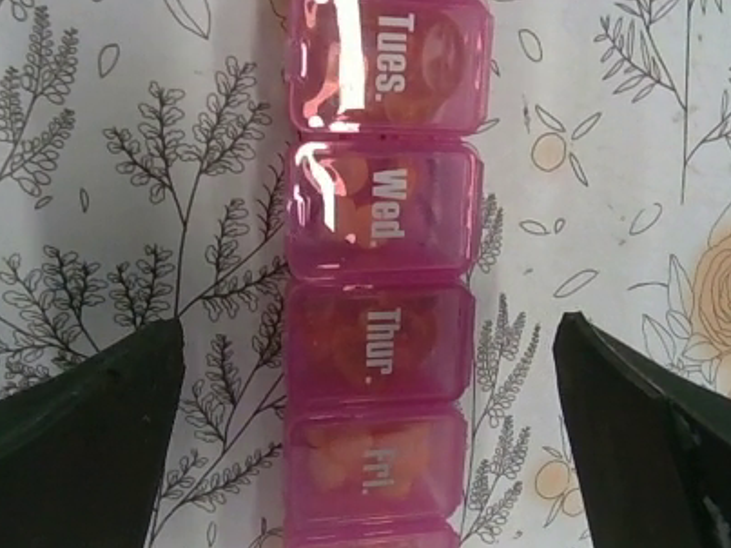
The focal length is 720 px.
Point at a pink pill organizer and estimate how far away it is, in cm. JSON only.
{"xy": [385, 58], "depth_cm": 13.4}
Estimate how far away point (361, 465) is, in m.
0.152
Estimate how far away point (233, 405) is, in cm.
16.6
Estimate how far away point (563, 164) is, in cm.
17.4
